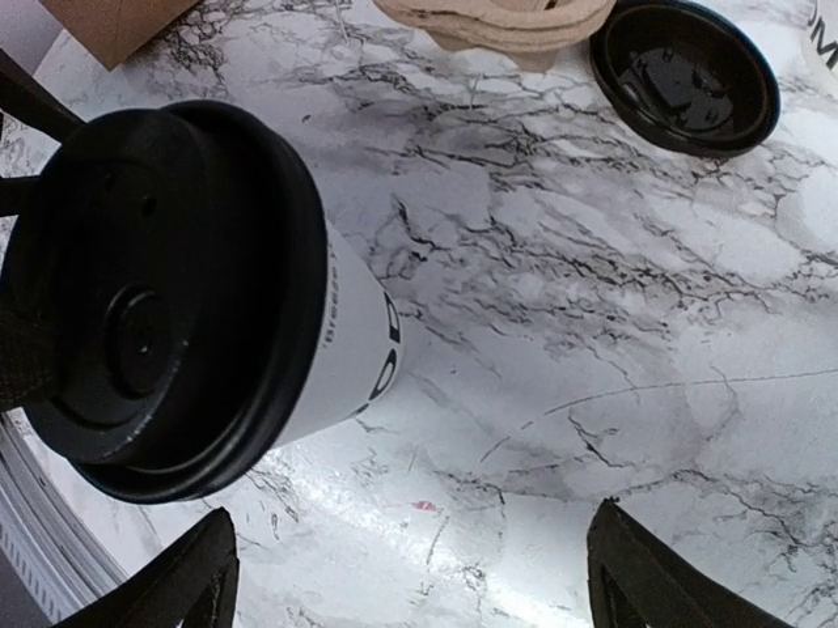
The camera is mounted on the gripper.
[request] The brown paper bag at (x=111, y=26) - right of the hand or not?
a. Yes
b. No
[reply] b. No
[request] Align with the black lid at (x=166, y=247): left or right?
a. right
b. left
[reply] b. left
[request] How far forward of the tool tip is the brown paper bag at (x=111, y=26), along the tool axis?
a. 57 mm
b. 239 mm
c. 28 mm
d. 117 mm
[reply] b. 239 mm
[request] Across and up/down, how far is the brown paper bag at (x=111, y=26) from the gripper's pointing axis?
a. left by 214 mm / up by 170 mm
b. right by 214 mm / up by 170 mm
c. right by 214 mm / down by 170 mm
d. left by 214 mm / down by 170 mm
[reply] a. left by 214 mm / up by 170 mm
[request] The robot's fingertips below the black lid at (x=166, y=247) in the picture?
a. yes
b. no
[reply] a. yes
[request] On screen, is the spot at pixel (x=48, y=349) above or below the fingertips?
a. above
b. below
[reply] a. above
